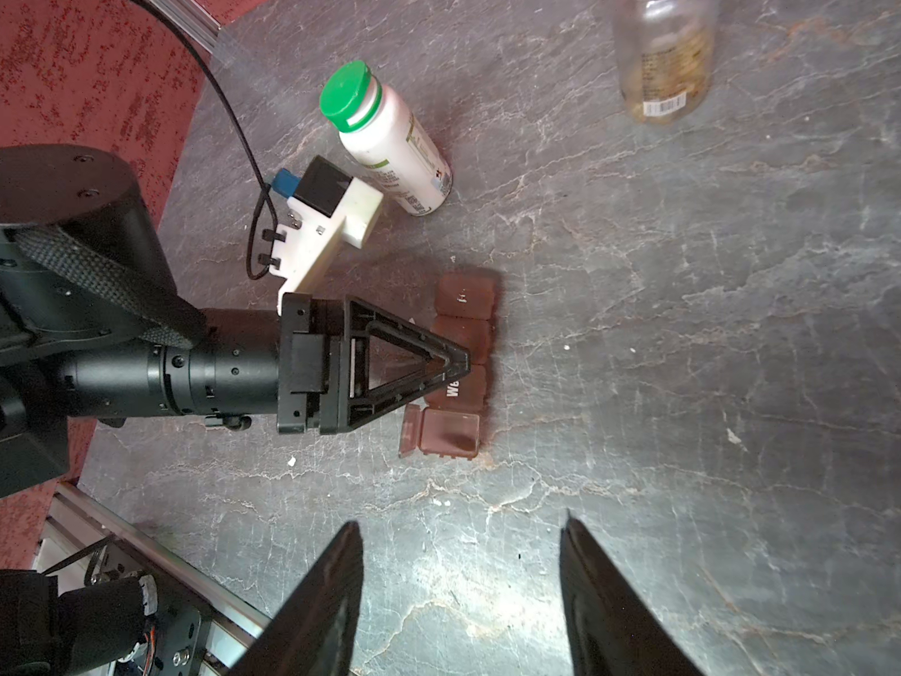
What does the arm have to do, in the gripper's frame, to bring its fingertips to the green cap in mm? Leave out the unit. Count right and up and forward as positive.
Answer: -65, 107, 216
